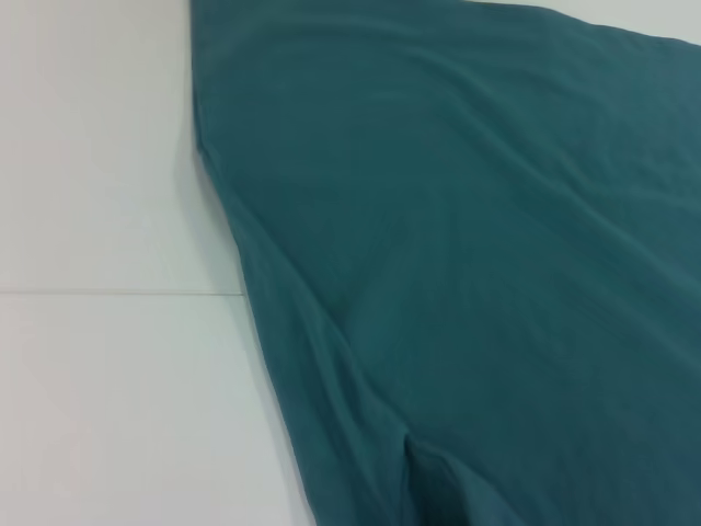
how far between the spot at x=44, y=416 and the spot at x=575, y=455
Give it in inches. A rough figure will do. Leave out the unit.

8

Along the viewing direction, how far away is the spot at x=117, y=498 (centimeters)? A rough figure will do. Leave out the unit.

23

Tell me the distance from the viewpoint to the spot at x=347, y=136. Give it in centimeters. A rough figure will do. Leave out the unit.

39

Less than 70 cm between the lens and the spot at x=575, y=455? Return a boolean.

true

